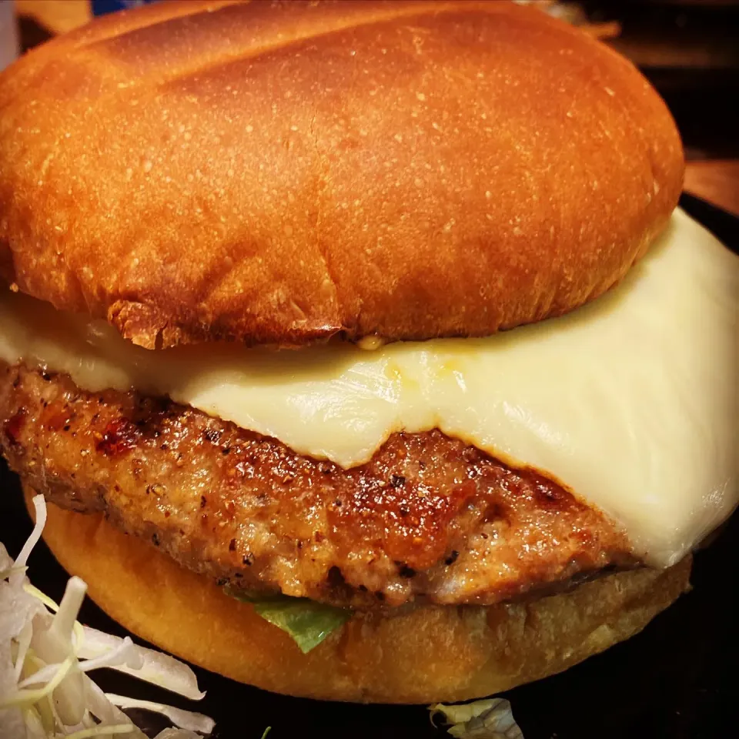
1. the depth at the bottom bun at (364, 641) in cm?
Roughly 20 centimetres
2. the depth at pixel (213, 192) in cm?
Roughly 18 centimetres
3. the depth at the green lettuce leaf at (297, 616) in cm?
Roughly 19 centimetres
